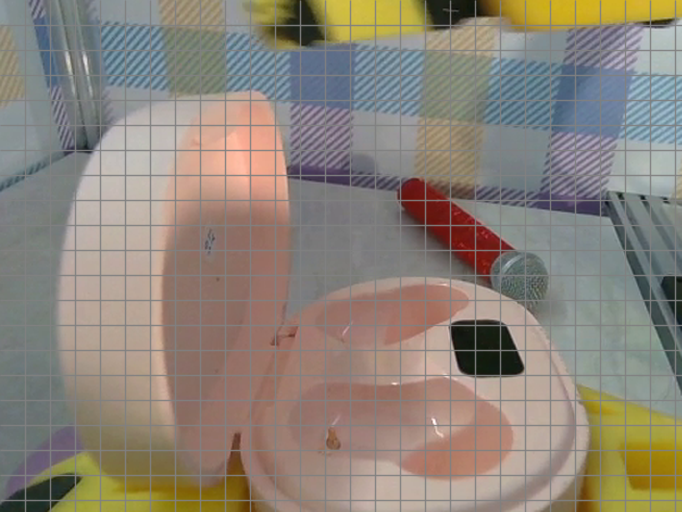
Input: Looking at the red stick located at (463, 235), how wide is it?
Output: approx. 43 millimeters
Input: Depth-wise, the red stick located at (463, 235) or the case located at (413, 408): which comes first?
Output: the case
